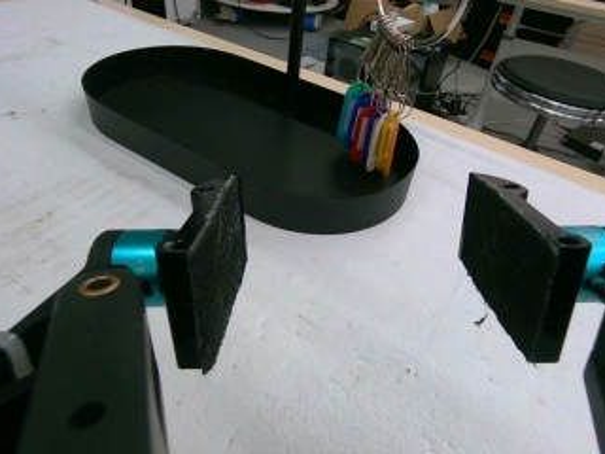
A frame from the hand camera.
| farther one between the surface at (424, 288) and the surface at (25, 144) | the surface at (25, 144) |
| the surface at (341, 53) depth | 154 centimeters |
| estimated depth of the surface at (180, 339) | 8 centimeters |
